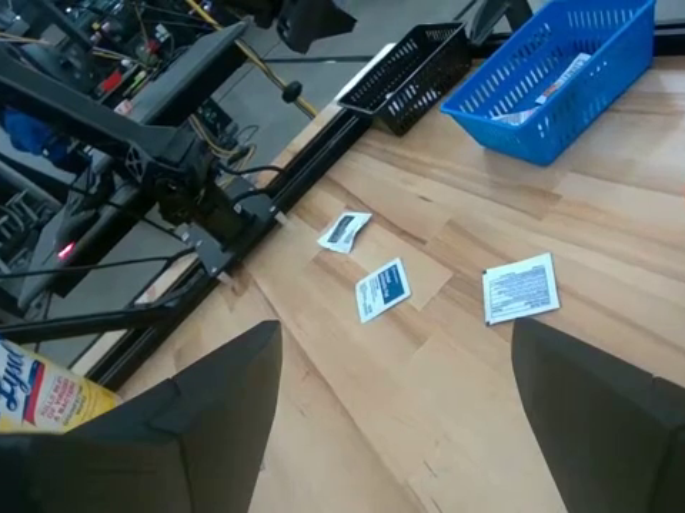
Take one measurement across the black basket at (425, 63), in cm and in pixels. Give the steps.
Physical size ≈ 14.5 cm
Opposite edges: (371, 116), (463, 28)
Size in the image = √((463 - 371)² + (116 - 28)²) = 127 px
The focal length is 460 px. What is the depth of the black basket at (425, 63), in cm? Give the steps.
Depth = focal length · physical size / size in the image = 460 · 14.5 / 127 = 52.5 cm
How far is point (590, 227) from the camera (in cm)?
31.9
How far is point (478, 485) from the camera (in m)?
0.26
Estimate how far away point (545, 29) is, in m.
0.43
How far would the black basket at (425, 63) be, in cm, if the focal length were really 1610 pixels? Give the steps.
Depth = focal length · physical size / size in the image = 1610 · 14.5 / 127 = 183.8 cm
